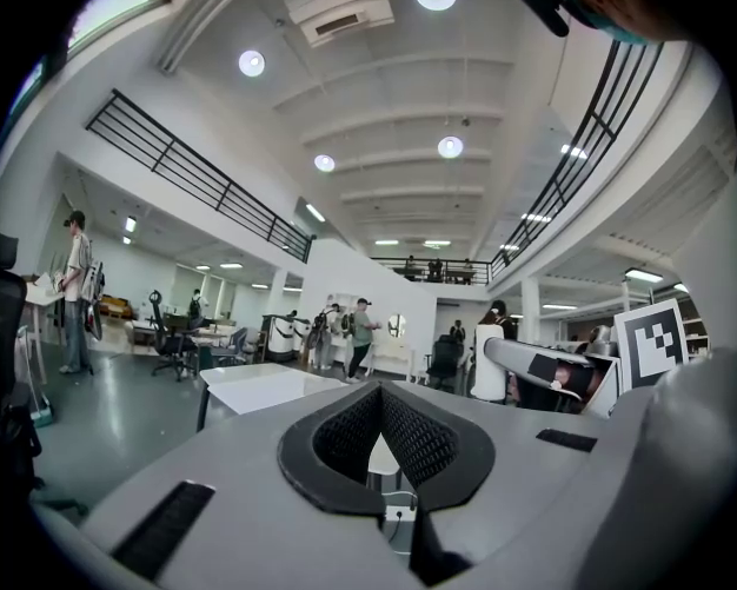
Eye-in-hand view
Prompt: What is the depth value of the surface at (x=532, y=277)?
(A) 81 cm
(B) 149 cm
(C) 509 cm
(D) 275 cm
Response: (D) 275 cm

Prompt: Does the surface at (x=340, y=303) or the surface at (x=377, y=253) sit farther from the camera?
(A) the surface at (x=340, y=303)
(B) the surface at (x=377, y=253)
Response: (B) the surface at (x=377, y=253)

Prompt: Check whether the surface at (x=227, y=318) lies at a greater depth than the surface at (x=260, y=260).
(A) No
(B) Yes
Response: (B) Yes

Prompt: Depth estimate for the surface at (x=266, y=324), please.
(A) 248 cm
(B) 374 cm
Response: (B) 374 cm

